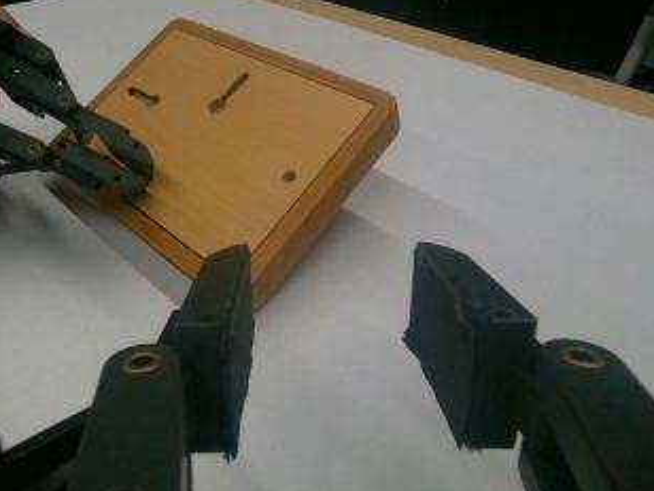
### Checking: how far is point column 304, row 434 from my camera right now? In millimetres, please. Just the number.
168

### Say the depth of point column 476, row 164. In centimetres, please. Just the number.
29.8

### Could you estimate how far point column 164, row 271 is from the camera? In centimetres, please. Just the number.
22.1

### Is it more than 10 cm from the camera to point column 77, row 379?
yes

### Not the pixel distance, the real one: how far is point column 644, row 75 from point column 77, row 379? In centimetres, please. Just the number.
165.7

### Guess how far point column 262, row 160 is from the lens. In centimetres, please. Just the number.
21.9

